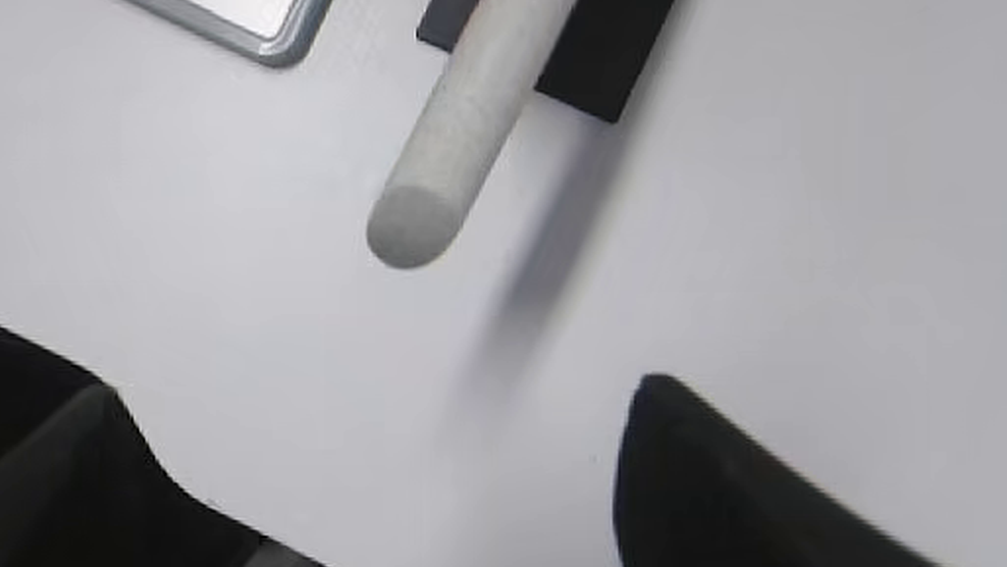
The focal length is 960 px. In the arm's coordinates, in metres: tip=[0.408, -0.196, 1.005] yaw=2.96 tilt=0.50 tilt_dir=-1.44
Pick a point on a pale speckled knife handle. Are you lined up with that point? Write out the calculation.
Pale speckled knife handle: at (513, 30)
Going straight down, the gripper lands at: (473, 358)
Gap right in the image ≈ 0.017 m
Gap up in the image ≈ 0.074 m
Image right, in the arm's axes = (cos(yaw), sin(yaw)) = (cos(2.96), sin(2.96)) = (-0.984, 0.181)
Image up, in the arm's axes = (-sin(yaw), cos(yaw)) = (-0.181, -0.984)
Move = gap right × image right + gap up × image up = 0.017 × (-0.984, 0.181) + 0.074 × (-0.181, -0.984) = (-0.030, -0.070) m
Target = tip + move = (0.408, -0.196) + (-0.030, -0.070) = (0.378, -0.266) m
Length of the move = √((-0.030)² + (-0.070)²) = 0.076 m
Lined up (within 0.02 m)? 0.076 ≥ 0.02, so no
